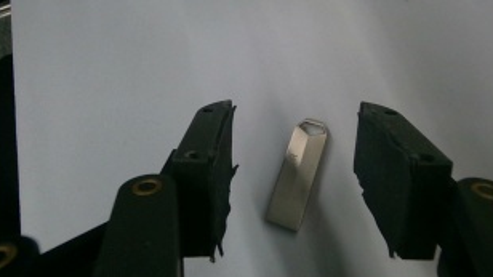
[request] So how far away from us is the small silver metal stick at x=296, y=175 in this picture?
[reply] 0.123 meters
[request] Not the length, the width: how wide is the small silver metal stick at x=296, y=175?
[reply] 0.012 meters
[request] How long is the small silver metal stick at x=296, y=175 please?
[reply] 0.039 meters
